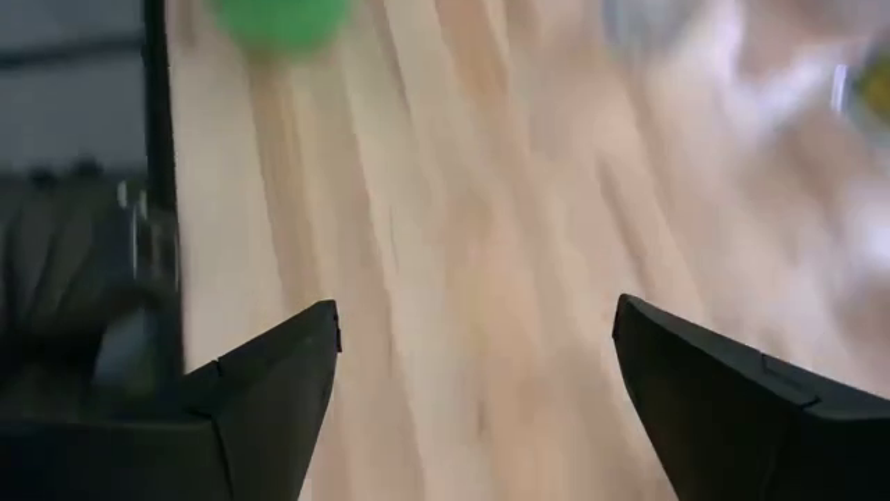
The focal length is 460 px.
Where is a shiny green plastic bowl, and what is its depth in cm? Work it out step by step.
Pixel: (270, 25)
Edges: (223, 25), (338, 25)
Size in pixels = 338 − 223 = 115 px
Real size ≈ 8.8 cm
Distance = focal length × real size ÷ size in pixels = 460 × 8.8 ÷ 115 = 35.2 cm
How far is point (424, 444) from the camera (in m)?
0.29
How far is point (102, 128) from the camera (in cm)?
35.8
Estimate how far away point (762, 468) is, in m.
0.06
